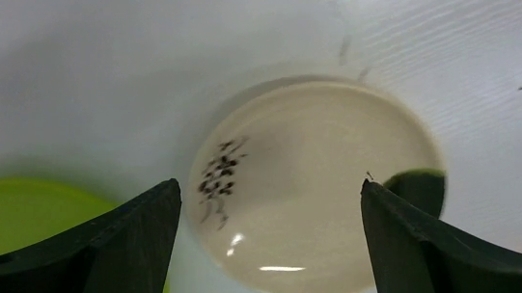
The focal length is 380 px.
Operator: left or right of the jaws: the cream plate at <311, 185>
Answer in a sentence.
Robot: Relative to my fingers, the cream plate at <311, 185> is on my right.
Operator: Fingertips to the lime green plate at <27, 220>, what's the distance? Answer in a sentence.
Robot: Right now, the lime green plate at <27, 220> is 17.3 cm from the gripper tips.
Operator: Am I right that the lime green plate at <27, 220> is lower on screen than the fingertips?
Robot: Yes.
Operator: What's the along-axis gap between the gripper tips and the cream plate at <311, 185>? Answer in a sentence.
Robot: The forward distance from the fingertips along the approach axis to the cream plate at <311, 185> is 4.7 cm.
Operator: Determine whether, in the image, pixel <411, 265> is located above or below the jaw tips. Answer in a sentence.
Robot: Pixel <411, 265> appears below the jaw tips in the image.
